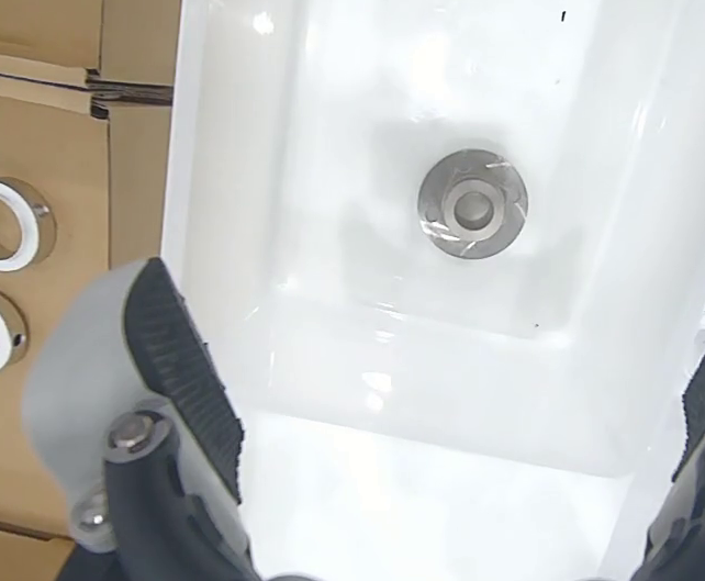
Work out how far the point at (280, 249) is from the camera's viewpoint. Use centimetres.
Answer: Approx. 29.4 centimetres.
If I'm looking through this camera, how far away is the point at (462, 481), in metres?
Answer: Approx. 0.323 metres.
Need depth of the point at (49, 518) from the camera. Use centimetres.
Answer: Approx. 38.0 centimetres.
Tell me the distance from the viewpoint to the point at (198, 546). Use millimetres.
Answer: Approx. 74 millimetres.
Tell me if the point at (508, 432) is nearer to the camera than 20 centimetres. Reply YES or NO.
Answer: NO.
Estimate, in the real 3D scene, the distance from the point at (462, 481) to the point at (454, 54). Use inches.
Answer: Approx. 9.7 inches.
